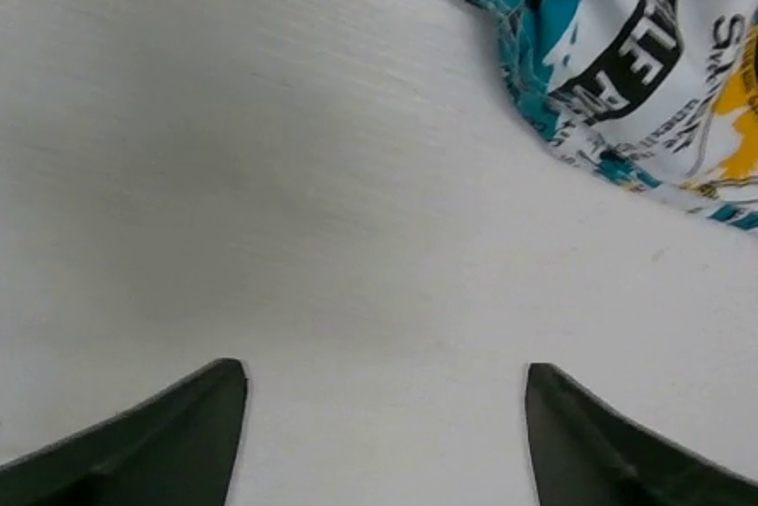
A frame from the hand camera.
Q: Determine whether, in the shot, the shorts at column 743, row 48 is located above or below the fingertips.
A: above
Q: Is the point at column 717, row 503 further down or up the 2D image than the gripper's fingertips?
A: down
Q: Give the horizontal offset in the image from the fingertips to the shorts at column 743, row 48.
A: right: 4.1in
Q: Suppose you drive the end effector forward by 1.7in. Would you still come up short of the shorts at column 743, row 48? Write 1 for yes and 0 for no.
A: 1
